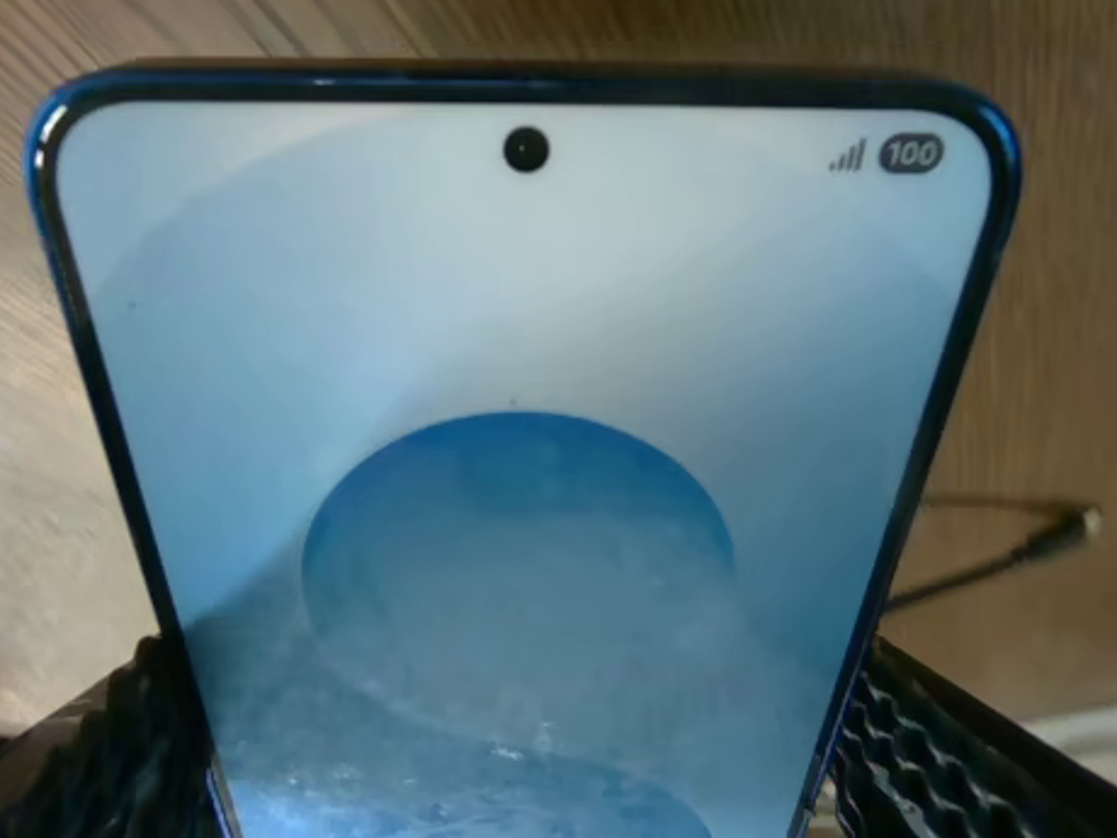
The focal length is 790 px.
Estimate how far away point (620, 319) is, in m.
0.07
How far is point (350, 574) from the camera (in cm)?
7.7
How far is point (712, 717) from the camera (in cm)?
8.6
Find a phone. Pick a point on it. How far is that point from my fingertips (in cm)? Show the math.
Where the fingertips would meet: at (518, 682), depth ≈ 9.5 cm
Phone: at (520, 324), depth ≈ 6.5 cm
Forward = object depth - fingertip depth = 6.5 - 9.5 = -3.0 cm
Right of the fingertips ≈ 0.1 cm
Down from the fingertips ≈ -4.0 cm
Distance = √(forward² + right² + down²) = √((-3.0)² + 0.1² + (-4.0)²) = 5.0 cm
